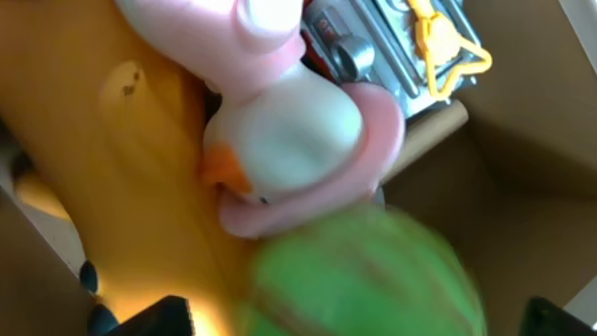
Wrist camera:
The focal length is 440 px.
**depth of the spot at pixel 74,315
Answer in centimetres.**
Approx. 16.5 centimetres

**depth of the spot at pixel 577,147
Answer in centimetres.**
Approx. 15.1 centimetres

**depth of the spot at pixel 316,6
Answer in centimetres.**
Approx. 14.5 centimetres

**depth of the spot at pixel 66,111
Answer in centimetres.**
Approx. 12.8 centimetres

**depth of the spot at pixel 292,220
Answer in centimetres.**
Approx. 12.4 centimetres

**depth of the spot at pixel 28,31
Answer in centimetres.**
Approx. 12.9 centimetres

